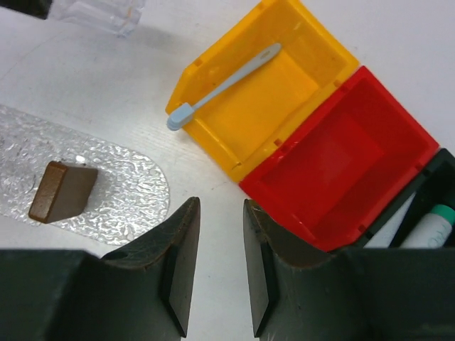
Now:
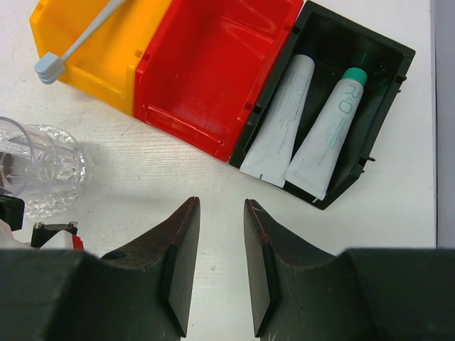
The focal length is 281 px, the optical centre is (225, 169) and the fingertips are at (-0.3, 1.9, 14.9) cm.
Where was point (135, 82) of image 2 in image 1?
[260, 163]
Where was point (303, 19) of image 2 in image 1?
[436, 164]
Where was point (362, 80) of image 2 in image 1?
[451, 221]
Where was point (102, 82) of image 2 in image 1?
[220, 141]
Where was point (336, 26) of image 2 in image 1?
out of view
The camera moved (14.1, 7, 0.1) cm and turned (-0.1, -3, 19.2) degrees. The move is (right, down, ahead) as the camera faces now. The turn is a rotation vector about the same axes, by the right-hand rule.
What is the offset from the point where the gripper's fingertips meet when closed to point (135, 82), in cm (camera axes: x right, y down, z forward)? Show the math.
In image 1: (260, 163)
Lens distortion: small
Corrected for the turn = (260, 163) rotated by (0.1, 3, -19.2) degrees = (271, 149)
Disparity in x = 271 - 135 = 136 px
Pixels from centre = 271 - 225 = 46 px
Depth = (focal length * move right - pixels from centre * move ahead) / disparity = (281 * 14.1 - 46 * 0.1) / 136 = (3962.1 - 4.6) / 136 = 3957.5 / 136 = 29.1 cm
Right of the camera = (x - centre x) * depth / focal length = (135 - 225) * 29.1 / 281 = -9.3 cm
Down from the camera = (y - centre y) * depth / focal length = (82 - 169) * 29.1 / 281 = -9.0 cm
Offset = (right, down, depth) - fingertips = (-9.3, -9.0, 29.1) - (-0.3, 1.9, 14.9) = (-9.0, -10.9, 14.2) cm
Would the fingertips close on that exact spot? no
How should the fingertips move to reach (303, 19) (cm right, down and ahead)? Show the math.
In image 1: (436, 164)
Lens distortion: small
Corrected for the turn = (436, 164) rotated by (0.1, 3, -19.2) degrees = (446, 89)
Disparity in x = 446 - 303 = 143 px
Pixels from centre = 446 - 225 = 221 px
Depth = (focal length * move right - pixels from centre * move ahead) / disparity = (281 * 14.1 - 221 * 0.1) / 143 = (3962.1 - 22.1) / 143 = 3940 / 143 = 27.6 cm
Right of the camera: about 7.7 cm
Down from the camera: about -14.9 cm
Offset = (right, down, depth) - fingertips = (7.7, -14.9, 27.6) - (-0.3, 1.9, 14.9) = (8.0, -16.8, 12.7) cm
Would the fingertips close on that exact spot? no
